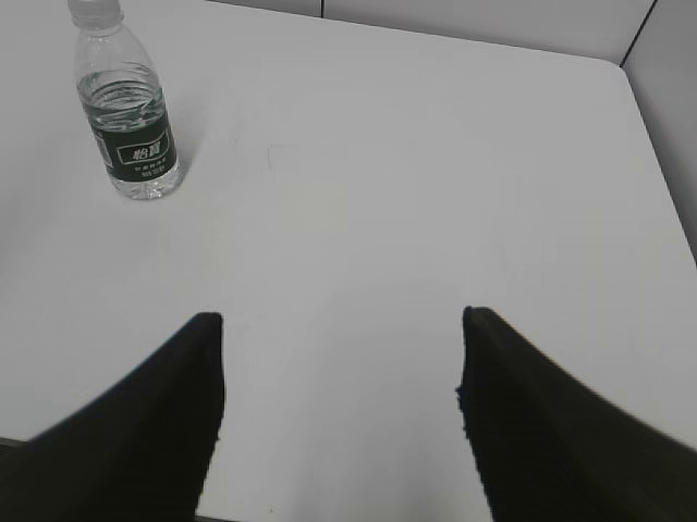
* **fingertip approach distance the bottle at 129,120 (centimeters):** 29.7
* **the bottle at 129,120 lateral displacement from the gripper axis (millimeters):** 152 to the left
